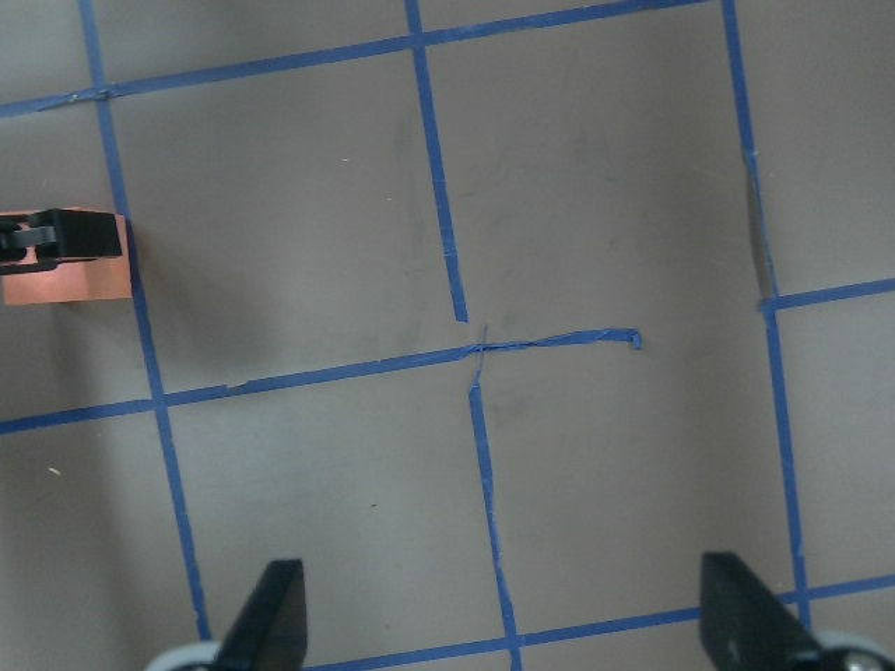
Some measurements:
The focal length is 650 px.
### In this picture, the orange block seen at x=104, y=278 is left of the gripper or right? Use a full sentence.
From the hand's current position, the orange block seen at x=104, y=278 is to the left.

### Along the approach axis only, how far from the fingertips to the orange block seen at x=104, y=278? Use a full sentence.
Along the gripper's pointing direction, the orange block seen at x=104, y=278 lies ahead of the fingertips by 0.316 metres.

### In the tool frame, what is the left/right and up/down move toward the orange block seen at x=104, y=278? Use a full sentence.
The sideways and vertical offset from the gripper's axis to the orange block seen at x=104, y=278 is 0.266 metres to the left and 0.068 metres up.

